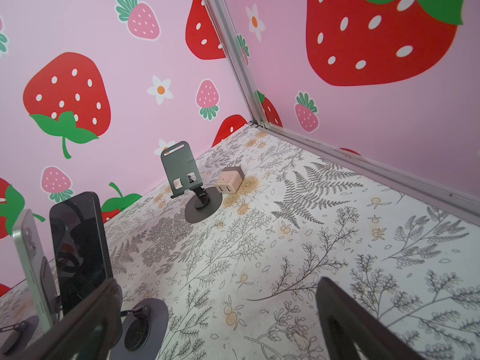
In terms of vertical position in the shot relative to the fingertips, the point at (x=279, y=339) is further down.
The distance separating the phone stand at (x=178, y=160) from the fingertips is 28.0 centimetres.
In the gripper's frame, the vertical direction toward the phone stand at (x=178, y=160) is down.
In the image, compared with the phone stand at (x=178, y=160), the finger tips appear lower.
